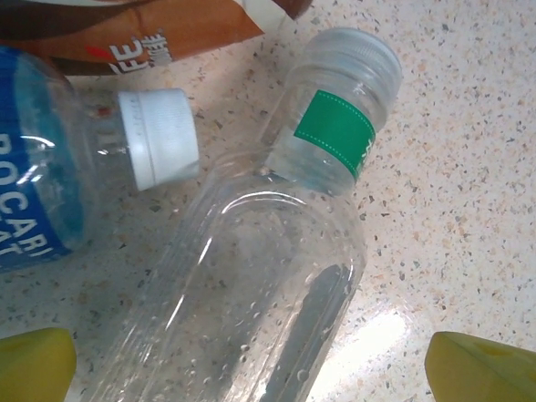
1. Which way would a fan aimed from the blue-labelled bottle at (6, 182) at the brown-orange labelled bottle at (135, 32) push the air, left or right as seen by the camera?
right
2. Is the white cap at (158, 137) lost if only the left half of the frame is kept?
no
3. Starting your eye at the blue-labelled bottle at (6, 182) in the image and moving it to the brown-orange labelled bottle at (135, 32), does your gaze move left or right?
right
